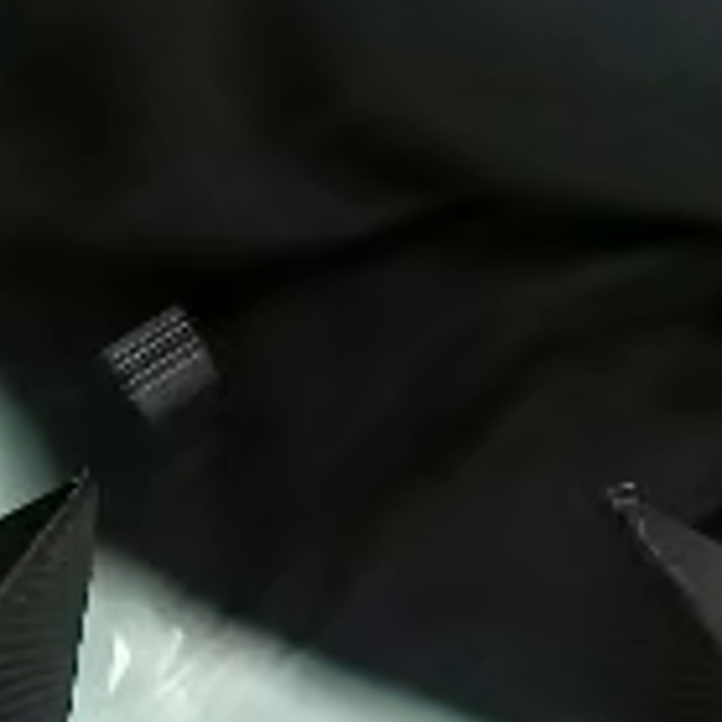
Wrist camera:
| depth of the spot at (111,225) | 307 millimetres |
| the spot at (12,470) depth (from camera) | 307 millimetres |
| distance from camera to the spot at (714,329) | 471 millimetres |
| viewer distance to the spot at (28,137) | 288 millimetres |
